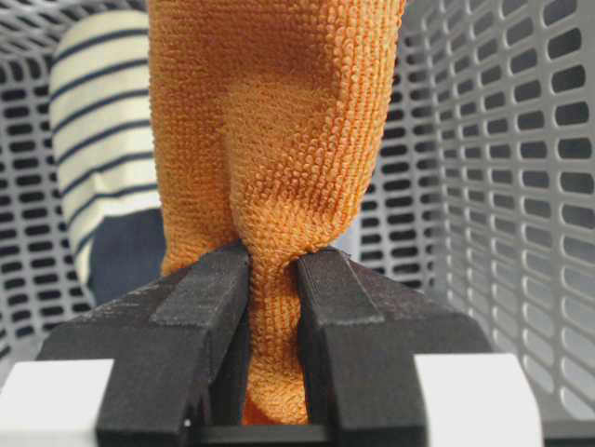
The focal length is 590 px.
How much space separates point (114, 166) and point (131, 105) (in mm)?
38

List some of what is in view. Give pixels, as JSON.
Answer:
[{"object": "orange cloth", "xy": [280, 140]}]

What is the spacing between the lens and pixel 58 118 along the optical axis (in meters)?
0.375

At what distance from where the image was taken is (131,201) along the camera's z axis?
35.7 centimetres

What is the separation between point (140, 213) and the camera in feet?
1.178

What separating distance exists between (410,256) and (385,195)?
57mm

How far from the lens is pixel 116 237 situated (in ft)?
1.183

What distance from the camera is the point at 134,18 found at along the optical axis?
14.53 inches

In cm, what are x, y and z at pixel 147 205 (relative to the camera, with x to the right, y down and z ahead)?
(-8.5, -0.9, 35.9)

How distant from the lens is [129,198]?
35.7 centimetres

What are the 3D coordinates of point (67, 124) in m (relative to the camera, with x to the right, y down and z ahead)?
(-0.138, -0.060, 0.371)

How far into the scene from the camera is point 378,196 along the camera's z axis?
19.29 inches

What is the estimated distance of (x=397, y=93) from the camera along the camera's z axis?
0.484 meters
